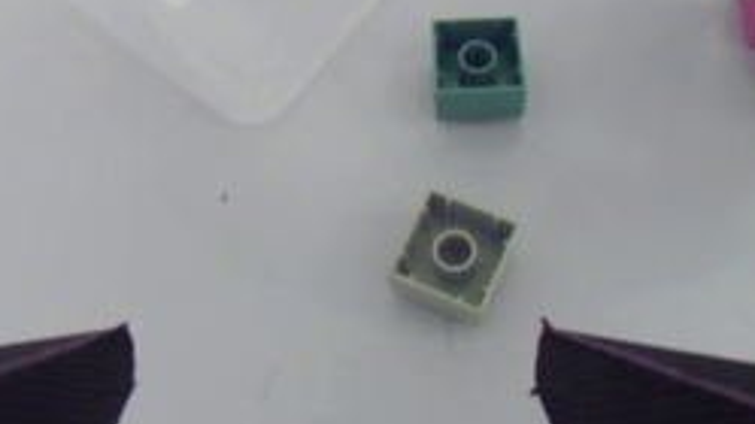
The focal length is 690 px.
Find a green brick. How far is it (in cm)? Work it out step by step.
Location: (477, 46)
Opposite edges: (435, 69), (523, 69)
Span in pixels = 523 − 435 = 88 px
True span ≈ 3.2 cm
Depth = focal length × true span / span in pixels = 690 × 3.2 / 88 = 25.1 cm
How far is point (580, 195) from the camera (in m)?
0.23
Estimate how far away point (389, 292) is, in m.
0.23
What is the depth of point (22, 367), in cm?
7.1
